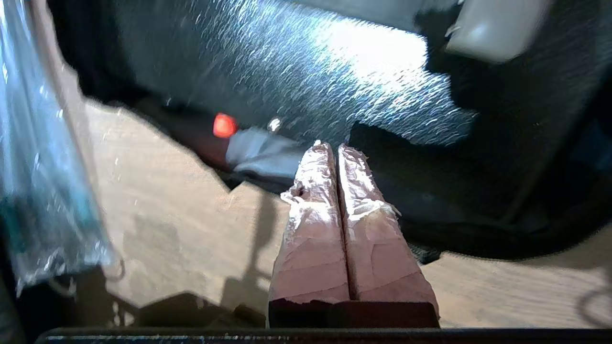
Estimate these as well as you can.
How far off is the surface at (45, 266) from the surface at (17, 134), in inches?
Roughly 9.4 inches.
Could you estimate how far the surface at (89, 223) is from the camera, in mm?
527 millimeters or so.
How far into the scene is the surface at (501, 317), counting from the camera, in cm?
Depth: 33.0 centimeters.
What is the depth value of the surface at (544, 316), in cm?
Estimated at 31.0 centimeters.
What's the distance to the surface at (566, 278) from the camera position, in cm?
That's 28.8 centimeters.
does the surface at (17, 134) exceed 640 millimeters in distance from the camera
Nope
